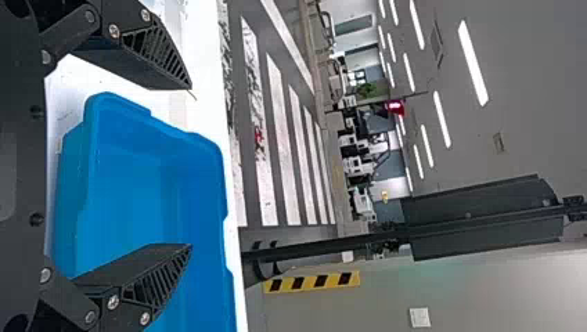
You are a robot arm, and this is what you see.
Query: Is it more than 4 feet from the camera to the spot at column 309, row 280? Yes or no?
Result: Yes.
Query: Of the two, the spot at column 166, row 133 and the spot at column 489, row 133, which one is farther back?
Result: spot at column 489, row 133
Query: Which lies at a shorter distance from the camera: the spot at column 508, row 188 or the spot at column 295, row 108?
Result: spot at column 508, row 188
